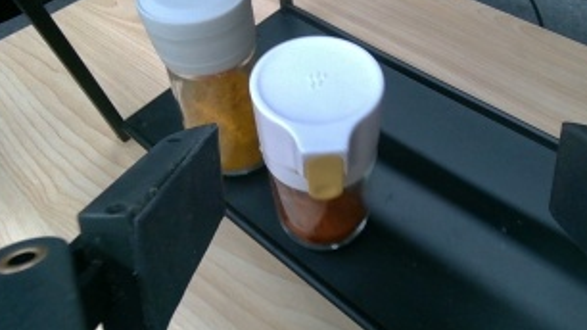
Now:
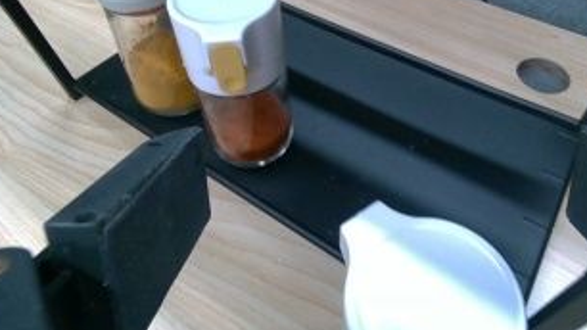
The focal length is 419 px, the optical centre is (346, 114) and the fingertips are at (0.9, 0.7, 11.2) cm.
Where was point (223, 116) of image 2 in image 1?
[301, 206]
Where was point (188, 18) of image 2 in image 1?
[279, 114]
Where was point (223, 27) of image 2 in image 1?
[323, 130]
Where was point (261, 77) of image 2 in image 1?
[354, 173]
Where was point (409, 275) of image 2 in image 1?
out of view
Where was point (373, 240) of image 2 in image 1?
out of view
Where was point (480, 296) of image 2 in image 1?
out of view
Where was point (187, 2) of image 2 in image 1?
[274, 89]
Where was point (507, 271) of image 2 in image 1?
out of view
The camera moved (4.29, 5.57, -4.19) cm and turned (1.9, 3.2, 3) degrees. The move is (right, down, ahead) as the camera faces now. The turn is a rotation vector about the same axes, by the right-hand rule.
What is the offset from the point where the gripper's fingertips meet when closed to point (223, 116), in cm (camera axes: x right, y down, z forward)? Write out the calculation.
Match in image 1: (301, 206)
Lens distortion: small
With the camera's turn undone = (301, 206) rotated by (-1.9, -3.2, -3) degrees = (282, 224)
Disparity in y = 224 - 116 = 108 px
Pixels from centre = 224 - 114 = 110 px
Depth = (focal length * move down - pixels from centre * move ahead) / disparity = (419 * 5.57 - 110 * (-4.19)) / 108 = (2333.83 - (-460.9)) / 108 = 2794.73 / 108 = 25.9 cm
Right of the camera = (x - centre x) * depth / focal length = (223 - 346) * 25.9 / 419 = -7.6 cm
Down from the camera = (y - centre y) * depth / focal length = (116 - 114) * 25.9 / 419 = 0.1 cm
Offset = (right, down, depth) - fingertips = (-7.6, 0.1, 25.9) - (0.9, 0.7, 11.2) = (-8.5, -0.6, 14.7) cm
Between the fingers? no
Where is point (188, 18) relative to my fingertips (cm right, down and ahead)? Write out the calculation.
Match in image 1: (279, 114)
Lens distortion: small
With the camera's turn undone = (279, 114) rotated by (-1.9, -3.2, -3) degrees = (255, 132)
Disparity in y = 132 - 18 = 114 px
Pixels from centre = 132 - 114 = 18 px
Depth = (focal length * move down - pixels from centre * move ahead) / disparity = (419 * 5.57 - 18 * (-4.19)) / 114 = (2333.83 - (-75.42)) / 114 = 2409.25 / 114 = 21.1 cm
Right of the camera = (x - centre x) * depth / focal length = (188 - 346) * 21.1 / 419 = -8.0 cm
Down from the camera = (y - centre y) * depth / focal length = (18 - 114) * 21.1 / 419 = -4.8 cm
Offset = (right, down, depth) - fingertips = (-8.0, -4.8, 21.1) - (0.9, 0.7, 11.2) = (-8.9, -5.5, 9.9) cm
Between the fingers? no
